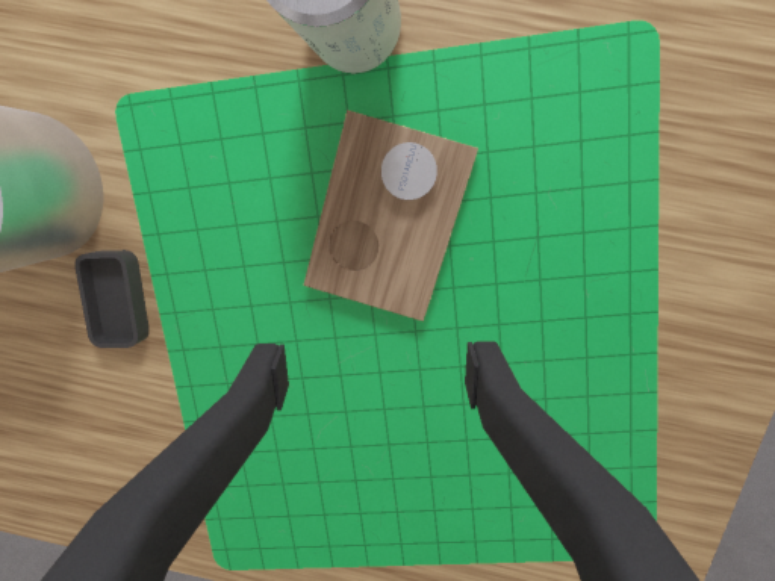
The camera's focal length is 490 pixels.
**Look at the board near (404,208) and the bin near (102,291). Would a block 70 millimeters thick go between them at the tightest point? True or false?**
True.

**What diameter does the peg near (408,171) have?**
39 millimeters.

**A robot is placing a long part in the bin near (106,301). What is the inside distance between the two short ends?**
71 millimeters.

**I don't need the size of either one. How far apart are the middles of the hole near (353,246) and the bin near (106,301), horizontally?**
207 millimeters.

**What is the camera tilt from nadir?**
14 degrees.

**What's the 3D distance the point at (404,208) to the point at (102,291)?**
261 millimeters.

